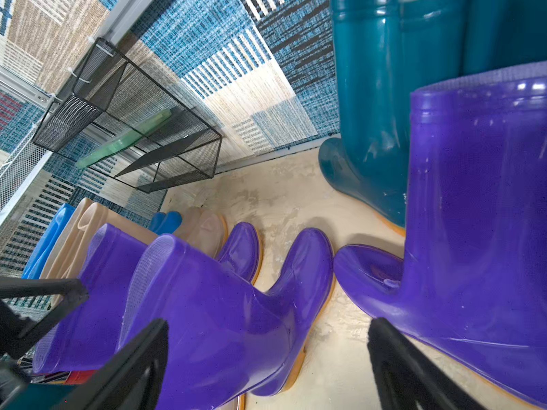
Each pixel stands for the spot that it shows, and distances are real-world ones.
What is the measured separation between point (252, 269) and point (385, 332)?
39.5 cm

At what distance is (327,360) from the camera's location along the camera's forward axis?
0.338 metres

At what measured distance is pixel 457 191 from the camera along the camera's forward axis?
0.176 m

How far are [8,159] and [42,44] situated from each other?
0.932ft

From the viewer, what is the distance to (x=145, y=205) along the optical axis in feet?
2.798

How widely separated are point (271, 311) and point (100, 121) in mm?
712

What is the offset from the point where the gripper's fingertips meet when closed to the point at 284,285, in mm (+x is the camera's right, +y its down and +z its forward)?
(18, 66, 264)

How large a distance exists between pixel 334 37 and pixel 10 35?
0.678 meters

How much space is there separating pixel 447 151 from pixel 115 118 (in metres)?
0.755

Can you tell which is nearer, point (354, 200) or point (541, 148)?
point (541, 148)

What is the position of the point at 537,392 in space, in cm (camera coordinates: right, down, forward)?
(22.4, 14.8, 20.2)

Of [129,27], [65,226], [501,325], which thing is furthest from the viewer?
[65,226]

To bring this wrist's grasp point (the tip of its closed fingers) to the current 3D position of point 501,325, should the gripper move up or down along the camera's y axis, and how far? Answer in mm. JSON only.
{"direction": "down", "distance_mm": 47}

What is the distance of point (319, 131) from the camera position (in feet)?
1.799

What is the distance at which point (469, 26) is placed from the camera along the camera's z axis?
15.9cm

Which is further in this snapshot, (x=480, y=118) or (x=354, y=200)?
(x=354, y=200)

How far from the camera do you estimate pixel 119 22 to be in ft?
1.249

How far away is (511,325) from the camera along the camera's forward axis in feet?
0.650

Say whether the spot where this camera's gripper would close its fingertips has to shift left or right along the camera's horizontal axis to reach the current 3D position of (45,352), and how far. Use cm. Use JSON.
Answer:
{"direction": "left", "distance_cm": 24.4}

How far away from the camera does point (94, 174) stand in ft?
2.398

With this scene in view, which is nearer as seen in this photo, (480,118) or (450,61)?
(480,118)

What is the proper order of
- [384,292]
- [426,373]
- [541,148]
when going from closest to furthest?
[426,373]
[541,148]
[384,292]

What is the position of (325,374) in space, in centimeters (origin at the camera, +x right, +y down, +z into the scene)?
(7.4, 22.5, 33.2)

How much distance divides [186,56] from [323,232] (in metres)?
0.418

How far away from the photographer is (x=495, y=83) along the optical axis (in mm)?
140

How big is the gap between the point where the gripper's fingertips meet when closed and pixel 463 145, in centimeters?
17.2

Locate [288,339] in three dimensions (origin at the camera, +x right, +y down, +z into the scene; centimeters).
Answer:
(1.9, 16.0, 29.6)
